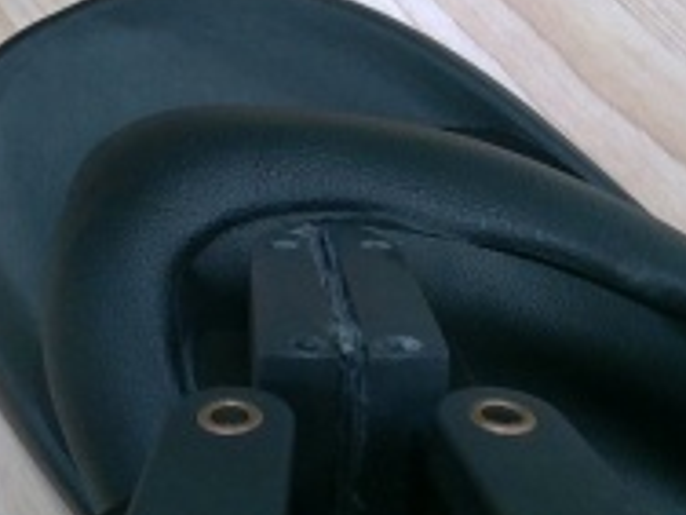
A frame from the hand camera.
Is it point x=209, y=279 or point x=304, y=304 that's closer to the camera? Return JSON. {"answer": "point x=304, y=304"}
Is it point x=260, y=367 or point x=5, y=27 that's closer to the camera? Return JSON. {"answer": "point x=260, y=367"}
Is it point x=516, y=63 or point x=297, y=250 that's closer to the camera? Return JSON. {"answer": "point x=297, y=250"}
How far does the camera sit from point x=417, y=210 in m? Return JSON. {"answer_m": 0.102}
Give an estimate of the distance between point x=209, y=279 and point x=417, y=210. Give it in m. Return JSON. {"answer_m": 0.029}
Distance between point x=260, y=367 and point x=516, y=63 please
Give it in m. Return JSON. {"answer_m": 0.125}
